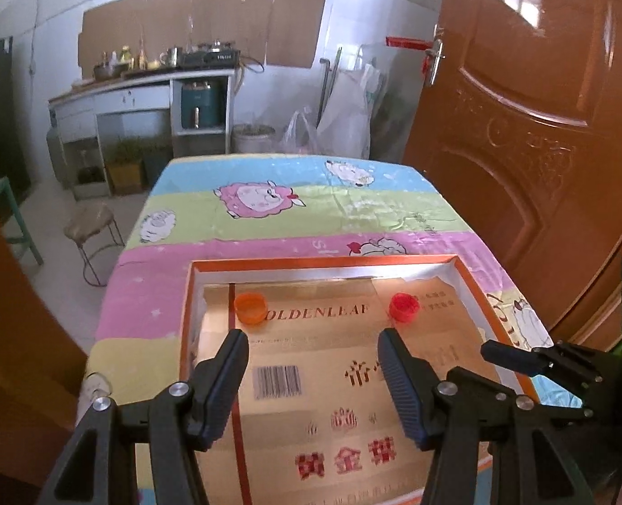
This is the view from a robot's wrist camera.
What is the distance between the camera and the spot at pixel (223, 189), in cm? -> 41.2 cm
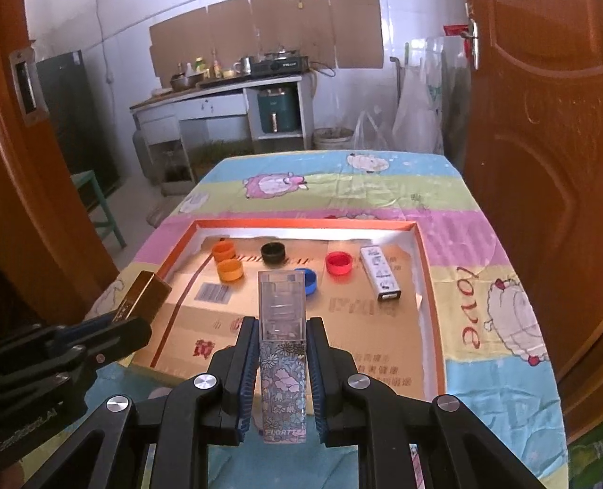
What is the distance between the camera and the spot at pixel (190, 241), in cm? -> 37.7 cm
